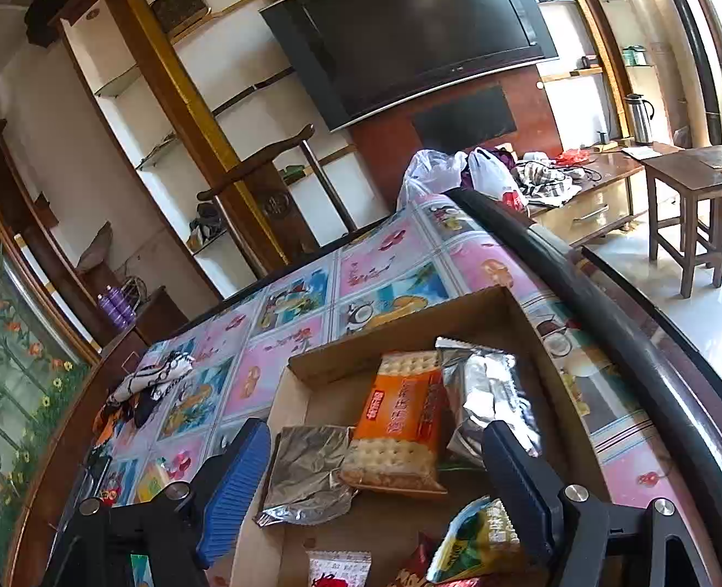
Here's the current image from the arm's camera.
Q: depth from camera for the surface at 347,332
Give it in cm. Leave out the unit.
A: 36.6
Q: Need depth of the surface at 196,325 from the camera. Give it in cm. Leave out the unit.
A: 66.1
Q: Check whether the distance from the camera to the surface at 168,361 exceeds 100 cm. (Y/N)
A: N
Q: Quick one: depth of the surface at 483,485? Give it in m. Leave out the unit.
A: 0.157
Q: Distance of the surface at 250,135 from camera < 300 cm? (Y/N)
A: Y
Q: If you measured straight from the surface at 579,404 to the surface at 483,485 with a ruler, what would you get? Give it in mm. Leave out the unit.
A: 80
